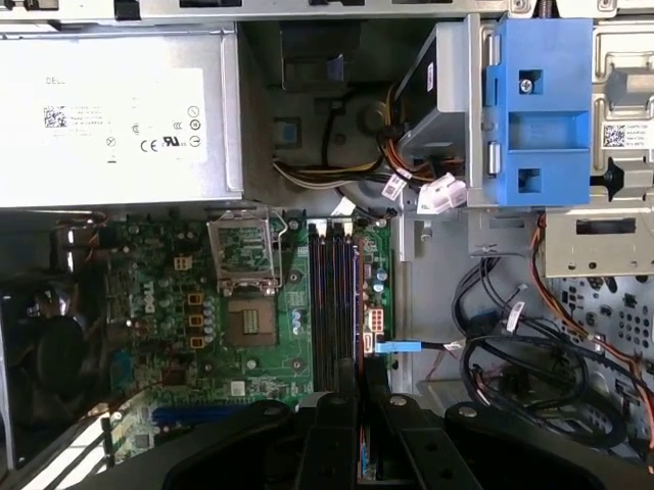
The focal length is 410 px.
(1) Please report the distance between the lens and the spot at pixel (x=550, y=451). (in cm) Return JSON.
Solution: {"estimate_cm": 8.7}
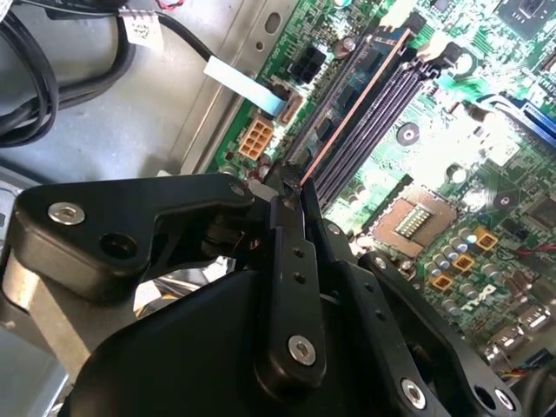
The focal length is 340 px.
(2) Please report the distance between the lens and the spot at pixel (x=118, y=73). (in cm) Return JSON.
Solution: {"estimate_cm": 16.6}
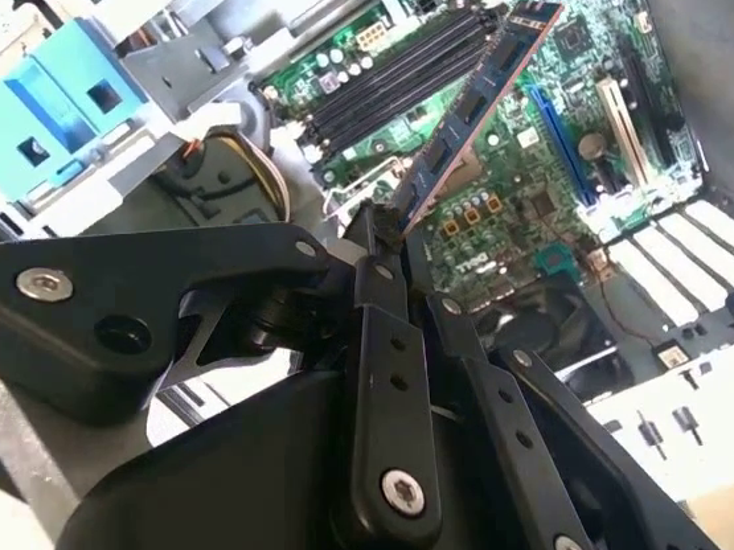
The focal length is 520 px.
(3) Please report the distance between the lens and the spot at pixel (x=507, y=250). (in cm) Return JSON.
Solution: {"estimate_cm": 42.0}
